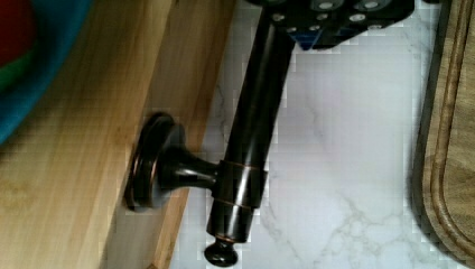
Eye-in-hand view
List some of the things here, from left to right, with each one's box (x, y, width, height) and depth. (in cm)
- red and green object: [0, 0, 37, 92], 10.4 cm
- blue bowl: [0, 0, 91, 145], 11.9 cm
- wooden cutting board: [412, 0, 63, 268], 23.4 cm

